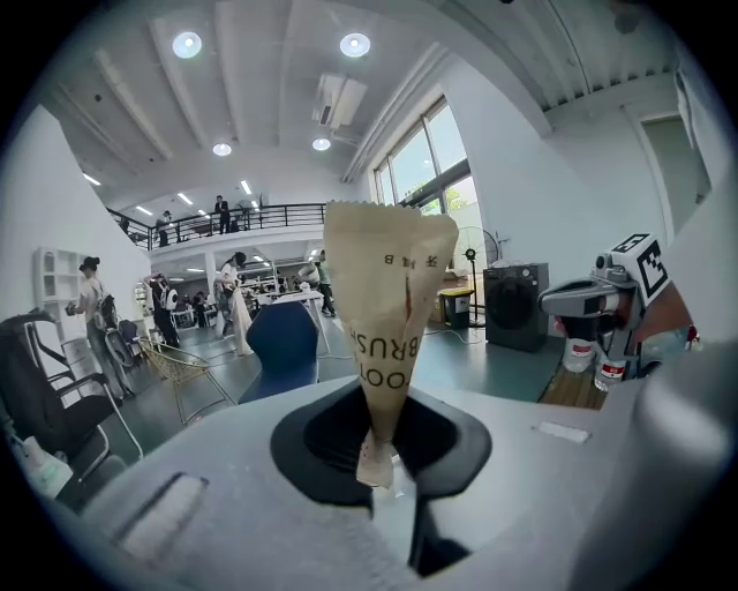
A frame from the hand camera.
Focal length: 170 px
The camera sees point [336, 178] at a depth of 575 cm.
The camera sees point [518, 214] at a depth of 176 cm.
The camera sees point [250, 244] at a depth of 471 cm.
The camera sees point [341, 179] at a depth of 584 cm.
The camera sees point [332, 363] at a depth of 186 cm.
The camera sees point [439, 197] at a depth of 328 cm.
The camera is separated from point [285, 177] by 507 cm.
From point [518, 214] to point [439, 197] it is 185 cm.
